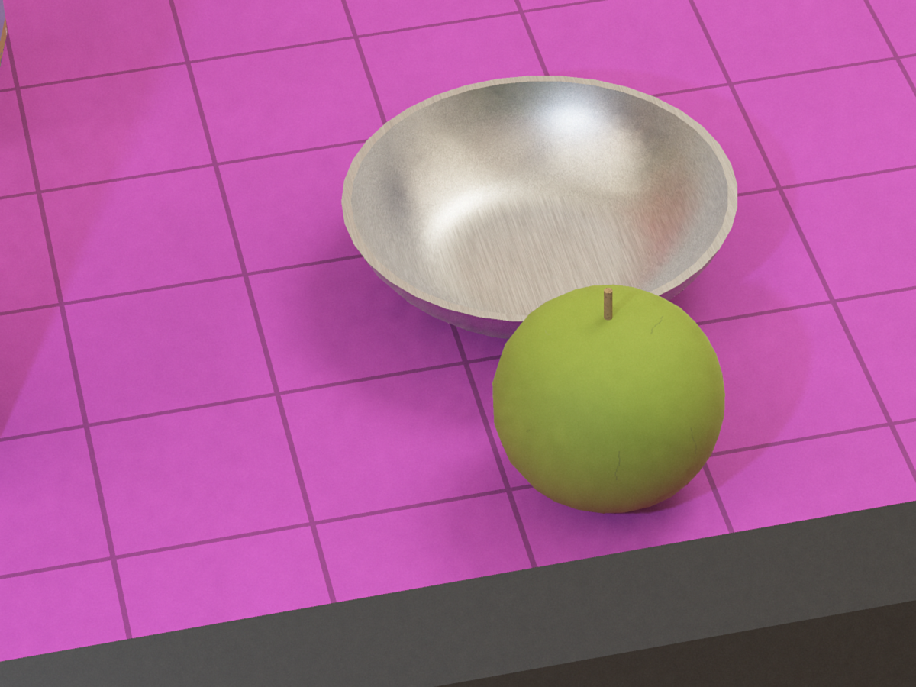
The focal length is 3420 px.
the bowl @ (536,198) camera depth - 1.123 m
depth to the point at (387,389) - 1.059 m
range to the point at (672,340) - 0.983 m
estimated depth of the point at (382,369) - 1.067 m
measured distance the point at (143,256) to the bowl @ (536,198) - 0.130 m
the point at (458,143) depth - 1.124 m
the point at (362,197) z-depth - 1.091 m
